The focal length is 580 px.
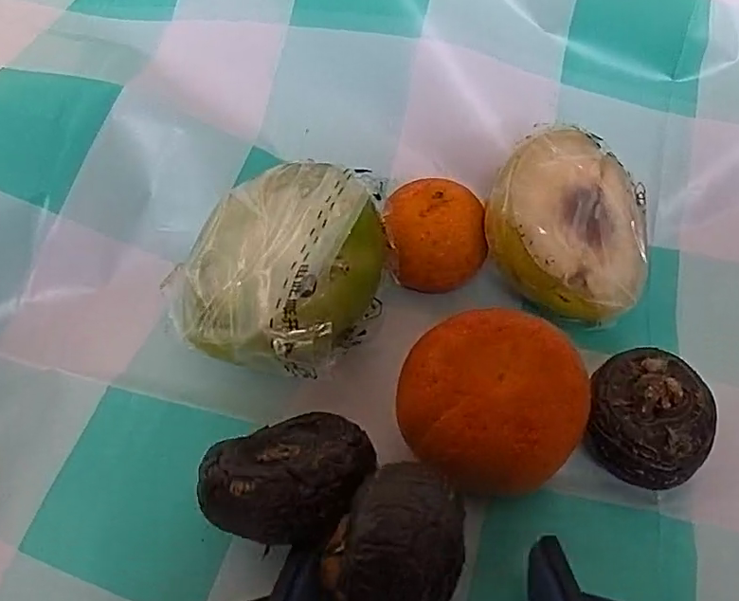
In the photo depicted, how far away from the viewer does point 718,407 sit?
15.9 cm

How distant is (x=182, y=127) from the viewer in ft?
0.686

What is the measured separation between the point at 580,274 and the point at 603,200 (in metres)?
0.031

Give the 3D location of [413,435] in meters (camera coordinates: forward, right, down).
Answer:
(0.128, 0.010, 0.030)

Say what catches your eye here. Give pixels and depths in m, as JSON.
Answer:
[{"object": "dark wrinkled fruit", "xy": [396, 563], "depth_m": 0.091}]

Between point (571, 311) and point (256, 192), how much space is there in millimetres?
102

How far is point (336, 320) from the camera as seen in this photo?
0.467 ft

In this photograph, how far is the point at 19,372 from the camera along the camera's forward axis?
16.9 centimetres

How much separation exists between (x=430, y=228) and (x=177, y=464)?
0.100 meters

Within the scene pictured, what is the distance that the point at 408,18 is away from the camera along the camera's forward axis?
20.9cm

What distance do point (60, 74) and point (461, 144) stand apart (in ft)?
0.523

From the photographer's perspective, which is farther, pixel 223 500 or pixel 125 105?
pixel 125 105

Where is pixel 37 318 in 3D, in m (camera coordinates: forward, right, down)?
(0.183, -0.117, 0.001)

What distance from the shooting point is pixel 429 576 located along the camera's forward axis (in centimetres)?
9.1

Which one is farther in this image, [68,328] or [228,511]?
[68,328]

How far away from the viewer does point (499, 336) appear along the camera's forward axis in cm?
12.5

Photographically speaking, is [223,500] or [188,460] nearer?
[223,500]

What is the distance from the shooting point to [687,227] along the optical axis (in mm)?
201
